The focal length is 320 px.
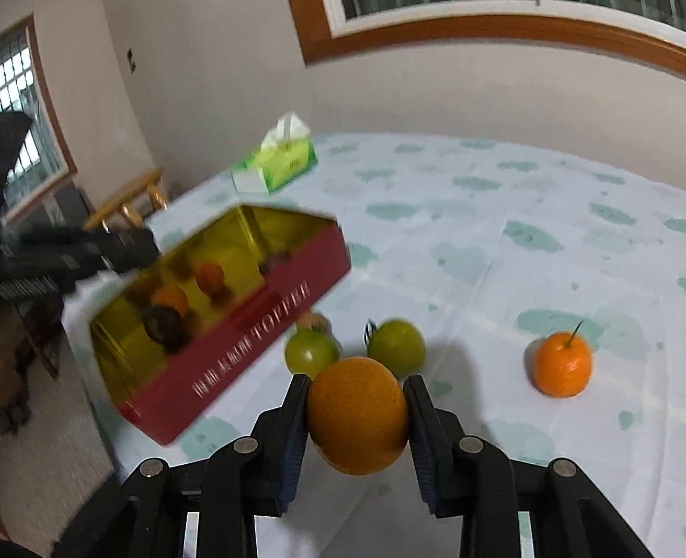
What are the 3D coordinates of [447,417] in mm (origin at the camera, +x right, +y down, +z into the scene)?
(32, 42, 88)

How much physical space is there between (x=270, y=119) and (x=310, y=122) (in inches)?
9.34

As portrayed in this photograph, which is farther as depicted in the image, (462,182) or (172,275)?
(462,182)

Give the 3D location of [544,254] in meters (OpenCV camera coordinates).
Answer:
(0.186, -0.026, 0.257)

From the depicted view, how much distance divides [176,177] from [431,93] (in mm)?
2209

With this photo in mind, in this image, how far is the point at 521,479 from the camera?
0.060m

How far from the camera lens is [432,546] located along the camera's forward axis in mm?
112

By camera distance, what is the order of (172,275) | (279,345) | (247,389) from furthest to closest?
(172,275), (279,345), (247,389)

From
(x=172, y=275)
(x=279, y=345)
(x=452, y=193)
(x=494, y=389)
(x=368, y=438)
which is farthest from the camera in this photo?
(x=452, y=193)

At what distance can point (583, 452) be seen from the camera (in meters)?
0.123

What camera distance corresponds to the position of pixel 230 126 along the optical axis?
4.616 feet

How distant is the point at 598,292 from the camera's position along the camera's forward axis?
20.5 cm

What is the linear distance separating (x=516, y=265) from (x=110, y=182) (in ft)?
9.904

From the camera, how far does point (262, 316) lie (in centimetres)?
23.0

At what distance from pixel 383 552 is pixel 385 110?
3.246 feet

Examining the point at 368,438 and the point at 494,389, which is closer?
the point at 368,438

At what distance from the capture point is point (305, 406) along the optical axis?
0.102 metres

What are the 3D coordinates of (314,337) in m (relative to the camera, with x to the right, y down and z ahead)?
(-0.018, 0.037, 0.202)

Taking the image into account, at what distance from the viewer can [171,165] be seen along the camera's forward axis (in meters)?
2.181

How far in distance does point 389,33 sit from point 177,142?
1777 mm

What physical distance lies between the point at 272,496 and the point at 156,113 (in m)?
2.605

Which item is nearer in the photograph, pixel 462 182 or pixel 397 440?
pixel 397 440

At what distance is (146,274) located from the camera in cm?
30.9
